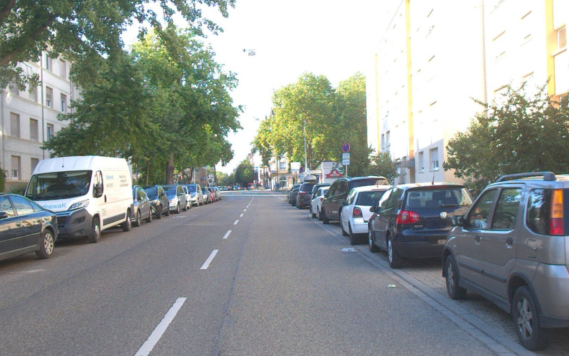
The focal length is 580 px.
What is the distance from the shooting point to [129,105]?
1447 inches

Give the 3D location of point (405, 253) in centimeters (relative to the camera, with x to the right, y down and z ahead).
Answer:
(213, 127, 1029)

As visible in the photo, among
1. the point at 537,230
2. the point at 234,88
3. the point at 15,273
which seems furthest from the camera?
the point at 234,88

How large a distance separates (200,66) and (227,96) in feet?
14.8

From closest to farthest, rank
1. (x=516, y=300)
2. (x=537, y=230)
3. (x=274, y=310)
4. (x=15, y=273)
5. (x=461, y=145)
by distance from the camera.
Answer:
(x=537, y=230) → (x=516, y=300) → (x=274, y=310) → (x=15, y=273) → (x=461, y=145)

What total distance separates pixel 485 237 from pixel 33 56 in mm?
22860

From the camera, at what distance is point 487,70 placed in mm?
33812

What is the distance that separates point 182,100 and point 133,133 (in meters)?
19.4

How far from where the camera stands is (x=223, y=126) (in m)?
59.5

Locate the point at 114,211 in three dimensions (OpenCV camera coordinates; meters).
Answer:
(-5.37, 1.02, 18.21)

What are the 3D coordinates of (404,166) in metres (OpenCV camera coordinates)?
(9.24, -0.85, 44.76)

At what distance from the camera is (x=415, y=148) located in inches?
1678

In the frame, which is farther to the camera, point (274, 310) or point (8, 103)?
point (8, 103)

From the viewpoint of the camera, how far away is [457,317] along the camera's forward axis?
6.68 metres

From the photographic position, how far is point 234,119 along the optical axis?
205ft

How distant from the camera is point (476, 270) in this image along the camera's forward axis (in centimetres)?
689

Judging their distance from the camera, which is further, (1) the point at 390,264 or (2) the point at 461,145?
(2) the point at 461,145

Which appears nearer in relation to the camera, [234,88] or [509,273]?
[509,273]

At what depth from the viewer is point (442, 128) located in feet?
113

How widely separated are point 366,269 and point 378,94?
179 feet

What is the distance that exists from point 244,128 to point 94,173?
145 feet

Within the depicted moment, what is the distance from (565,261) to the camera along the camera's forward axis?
4.91 meters

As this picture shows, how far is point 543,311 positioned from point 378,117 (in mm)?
59097
